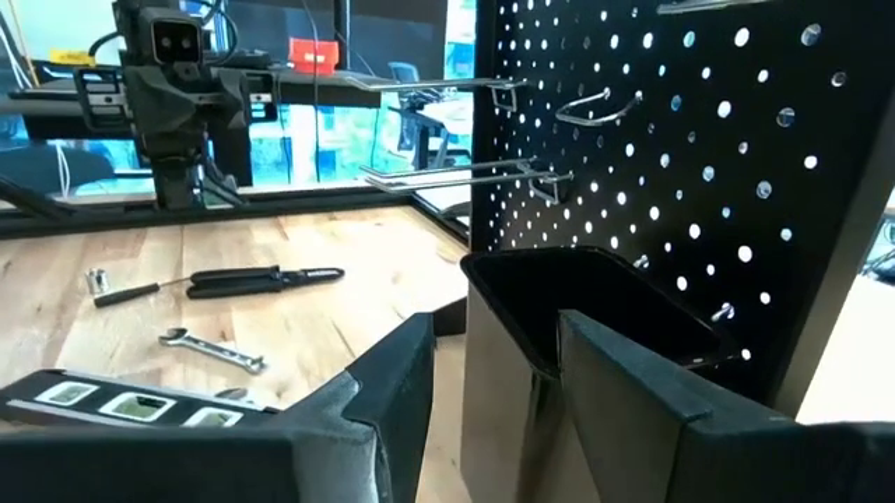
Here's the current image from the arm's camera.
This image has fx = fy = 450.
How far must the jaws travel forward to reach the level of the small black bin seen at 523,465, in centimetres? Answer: 3.8 centimetres
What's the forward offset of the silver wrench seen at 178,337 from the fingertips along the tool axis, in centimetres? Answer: 25.5 centimetres
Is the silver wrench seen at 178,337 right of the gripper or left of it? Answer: left
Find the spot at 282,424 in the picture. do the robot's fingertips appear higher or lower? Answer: higher
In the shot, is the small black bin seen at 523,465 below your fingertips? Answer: yes
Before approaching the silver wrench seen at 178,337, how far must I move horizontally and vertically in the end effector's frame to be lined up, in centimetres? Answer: left 26.1 centimetres / down 15.7 centimetres
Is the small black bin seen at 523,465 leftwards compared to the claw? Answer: no
